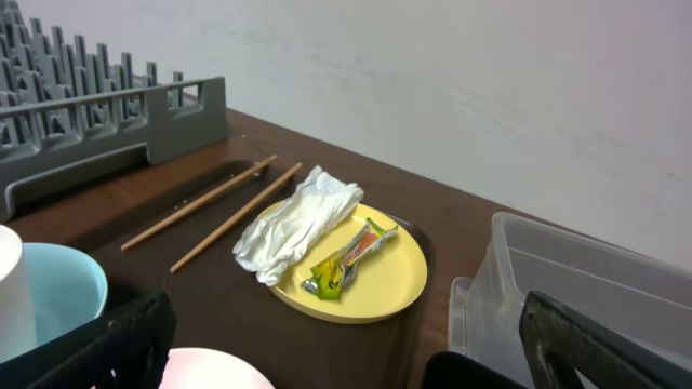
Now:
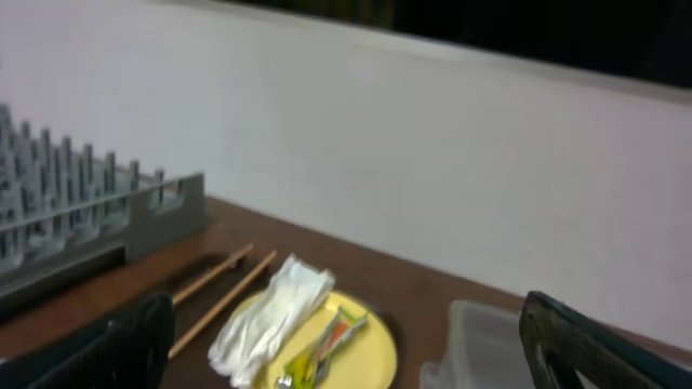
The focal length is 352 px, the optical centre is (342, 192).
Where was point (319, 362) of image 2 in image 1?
[347, 267]
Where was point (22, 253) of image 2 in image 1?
[39, 139]
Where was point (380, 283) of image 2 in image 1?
[409, 202]
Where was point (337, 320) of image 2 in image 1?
[366, 230]
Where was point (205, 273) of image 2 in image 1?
[229, 180]
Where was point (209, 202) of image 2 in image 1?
[230, 114]
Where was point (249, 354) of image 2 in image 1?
[275, 255]
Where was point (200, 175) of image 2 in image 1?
[221, 78]
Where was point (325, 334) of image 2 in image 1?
[354, 242]
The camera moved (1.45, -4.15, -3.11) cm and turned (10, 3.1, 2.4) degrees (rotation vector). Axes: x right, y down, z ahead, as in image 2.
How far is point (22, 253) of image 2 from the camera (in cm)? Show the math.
Same point in image 1: (39, 139)
Lens distortion: small
Without the rotation = (39, 139) rotated by (-10, -3.1, -2.4) degrees = (6, 213)
Shift in y = 213 − 253 = -40 px
Pixels from centre = 213 − 192 = 21 px
Depth = (focal length × move down − pixels from centre × move ahead) ÷ shift = (352 × (-4.15) − 21 × (-3.11)) ÷ (-40) = (-1460.8 − (-65.31)) ÷ (-40) = -1395.49 ÷ (-40) = 34.9 cm
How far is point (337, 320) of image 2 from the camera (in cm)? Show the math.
Same point in image 1: (366, 230)
Lens distortion: small
Without the rotation = (366, 230) rotated by (-10, -3.1, -2.4) degrees = (350, 293)
Shift in y = 293 − 320 = -27 px
Pixels from centre = 293 − 192 = 101 px
Depth = (focal length × move down − pixels from centre × move ahead) ÷ shift = (352 × (-4.15) − 101 × (-3.11)) ÷ (-27) = (-1460.8 − (-314.11)) ÷ (-27) = -1146.69 ÷ (-27) = 42.5 cm
